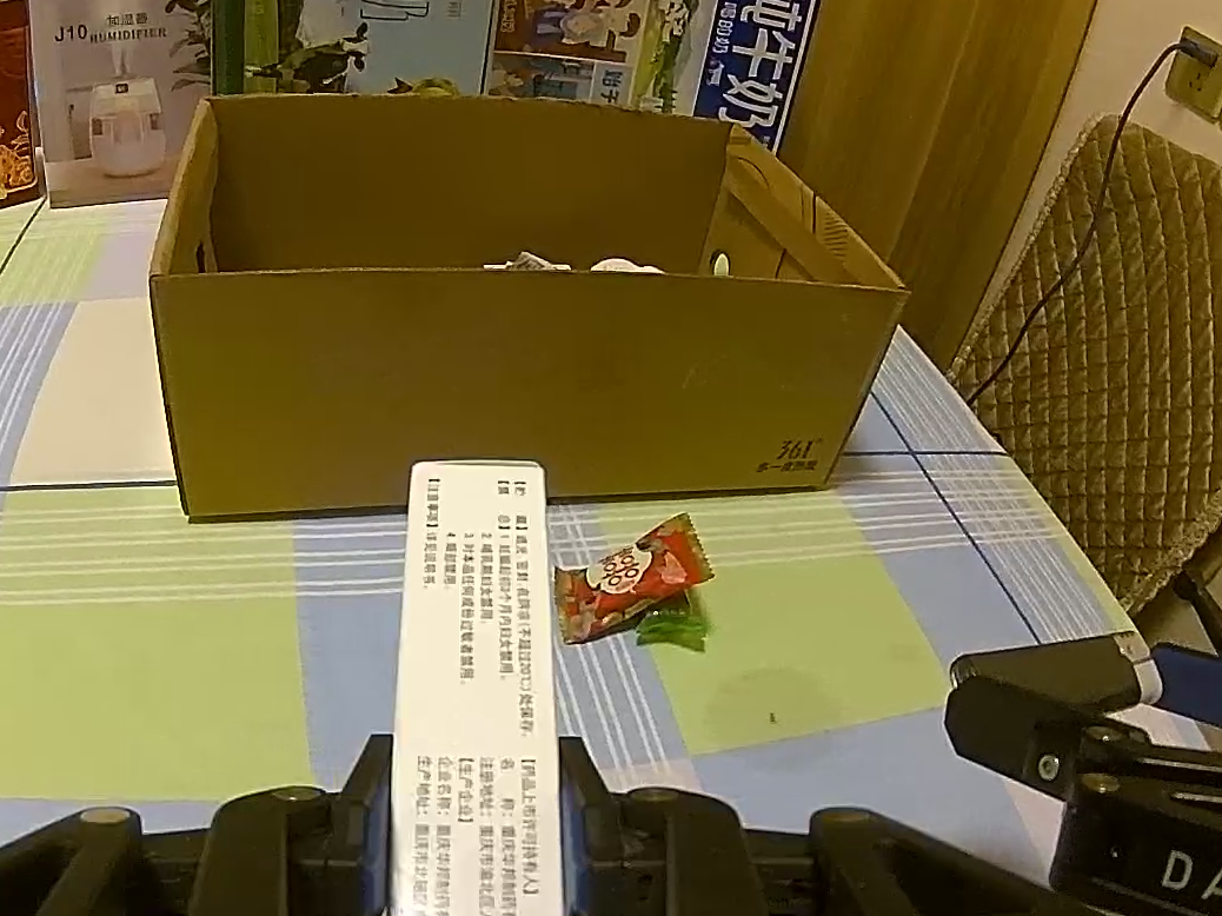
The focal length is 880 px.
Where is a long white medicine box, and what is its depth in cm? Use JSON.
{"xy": [473, 666], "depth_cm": 14.2}
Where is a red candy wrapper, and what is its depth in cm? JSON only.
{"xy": [630, 590], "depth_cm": 36.5}
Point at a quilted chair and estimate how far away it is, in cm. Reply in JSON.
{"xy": [1149, 360], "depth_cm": 72.5}
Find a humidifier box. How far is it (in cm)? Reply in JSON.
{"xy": [113, 77], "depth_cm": 53.3}
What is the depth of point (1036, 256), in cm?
85.3
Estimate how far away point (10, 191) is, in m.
0.585
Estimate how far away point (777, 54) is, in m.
0.642
